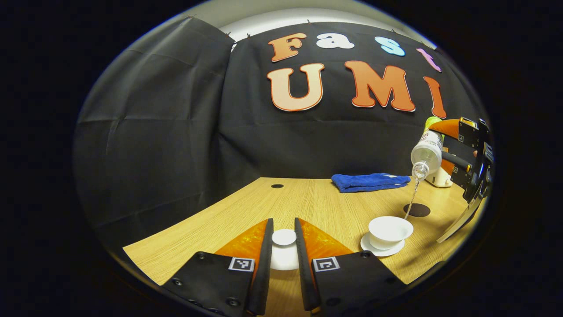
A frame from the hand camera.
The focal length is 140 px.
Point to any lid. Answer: (284, 237)
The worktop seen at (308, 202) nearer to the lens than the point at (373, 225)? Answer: No.
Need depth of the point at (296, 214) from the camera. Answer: Approximately 14.8 inches.
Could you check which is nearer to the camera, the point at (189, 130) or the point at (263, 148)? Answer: the point at (189, 130)
